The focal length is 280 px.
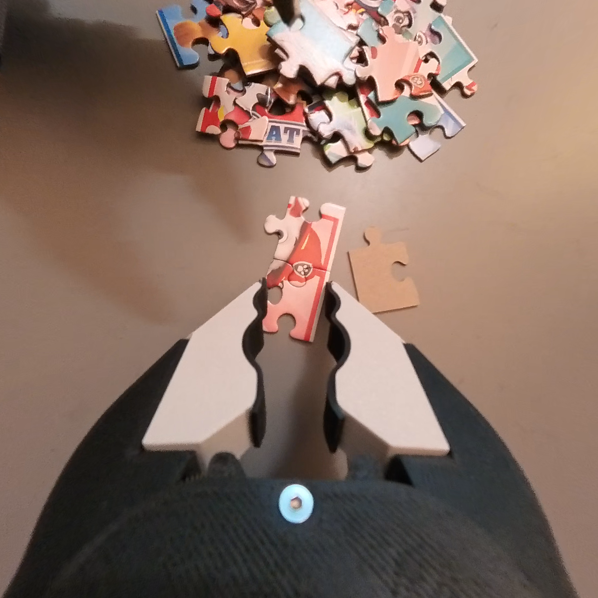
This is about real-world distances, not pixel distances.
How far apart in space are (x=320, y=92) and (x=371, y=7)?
61mm

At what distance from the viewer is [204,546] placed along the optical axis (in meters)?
0.043

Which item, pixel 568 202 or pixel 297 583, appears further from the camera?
pixel 568 202

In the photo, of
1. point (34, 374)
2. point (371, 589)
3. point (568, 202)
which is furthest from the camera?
point (568, 202)

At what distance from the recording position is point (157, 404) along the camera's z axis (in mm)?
70

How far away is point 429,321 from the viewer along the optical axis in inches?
6.28

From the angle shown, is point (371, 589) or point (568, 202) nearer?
point (371, 589)

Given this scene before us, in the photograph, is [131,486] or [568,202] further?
[568,202]

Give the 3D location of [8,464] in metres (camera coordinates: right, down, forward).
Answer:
(-0.142, 0.081, 0.134)

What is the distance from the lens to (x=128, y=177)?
164mm

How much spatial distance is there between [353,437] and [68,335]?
6.12 inches

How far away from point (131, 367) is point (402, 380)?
0.135 m

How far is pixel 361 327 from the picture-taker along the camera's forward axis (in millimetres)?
99

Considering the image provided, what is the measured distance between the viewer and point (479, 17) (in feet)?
0.647

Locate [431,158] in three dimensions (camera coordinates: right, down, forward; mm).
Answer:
(81, -85, 177)

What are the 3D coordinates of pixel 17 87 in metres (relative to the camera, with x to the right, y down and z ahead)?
(-0.164, -0.123, 0.169)

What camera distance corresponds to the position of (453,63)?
0.184m

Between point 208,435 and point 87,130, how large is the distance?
7.64 inches

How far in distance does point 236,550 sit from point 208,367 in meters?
0.047

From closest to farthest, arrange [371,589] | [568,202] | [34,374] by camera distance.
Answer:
[371,589]
[34,374]
[568,202]

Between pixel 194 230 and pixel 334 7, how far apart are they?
148 mm

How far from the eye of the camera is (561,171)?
181mm

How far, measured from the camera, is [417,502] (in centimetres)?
4.9
